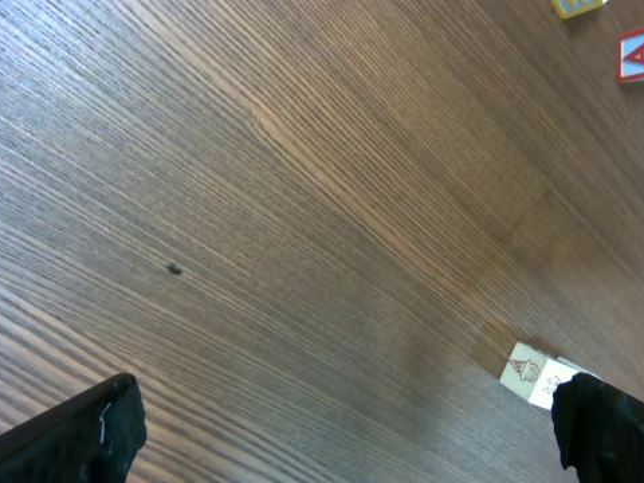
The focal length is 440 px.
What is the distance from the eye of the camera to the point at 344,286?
239 millimetres

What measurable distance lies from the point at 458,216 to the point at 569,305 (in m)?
0.116

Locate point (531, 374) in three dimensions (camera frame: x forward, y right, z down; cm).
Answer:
(26.0, 13.1, 8.3)

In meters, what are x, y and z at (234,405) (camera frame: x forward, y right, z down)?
(0.232, -0.046, 0.086)

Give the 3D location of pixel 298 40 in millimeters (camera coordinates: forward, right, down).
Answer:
(211, -11, -97)

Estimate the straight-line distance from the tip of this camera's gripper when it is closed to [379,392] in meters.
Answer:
0.173

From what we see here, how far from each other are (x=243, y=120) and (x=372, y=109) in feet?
0.219

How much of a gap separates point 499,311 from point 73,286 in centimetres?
23.8

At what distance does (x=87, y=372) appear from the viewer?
0.209 metres

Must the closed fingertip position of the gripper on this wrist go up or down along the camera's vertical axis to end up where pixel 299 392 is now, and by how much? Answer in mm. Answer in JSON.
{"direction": "down", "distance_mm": 49}

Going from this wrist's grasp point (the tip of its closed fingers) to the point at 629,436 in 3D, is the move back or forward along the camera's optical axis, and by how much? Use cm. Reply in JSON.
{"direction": "back", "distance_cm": 2.5}

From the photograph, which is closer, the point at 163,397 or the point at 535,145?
the point at 163,397

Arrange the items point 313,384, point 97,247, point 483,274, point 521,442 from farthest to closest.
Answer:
point 521,442, point 483,274, point 313,384, point 97,247

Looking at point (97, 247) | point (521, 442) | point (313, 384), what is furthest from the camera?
point (521, 442)

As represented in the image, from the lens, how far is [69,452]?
0.076 m

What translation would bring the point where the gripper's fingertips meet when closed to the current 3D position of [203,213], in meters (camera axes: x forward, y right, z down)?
(0.117, -0.063, -0.047)

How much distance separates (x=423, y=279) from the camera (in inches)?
9.94

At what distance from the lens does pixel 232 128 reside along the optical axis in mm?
209

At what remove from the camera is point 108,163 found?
197 millimetres

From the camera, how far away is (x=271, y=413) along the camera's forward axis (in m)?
0.239

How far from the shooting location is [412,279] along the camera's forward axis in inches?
9.86

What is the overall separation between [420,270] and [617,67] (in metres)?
0.188

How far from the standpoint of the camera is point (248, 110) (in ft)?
0.688

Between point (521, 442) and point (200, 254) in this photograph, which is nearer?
point (200, 254)

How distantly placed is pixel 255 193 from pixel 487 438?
22.6cm

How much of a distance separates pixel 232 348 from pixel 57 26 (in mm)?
161

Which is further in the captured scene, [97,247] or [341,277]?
[341,277]
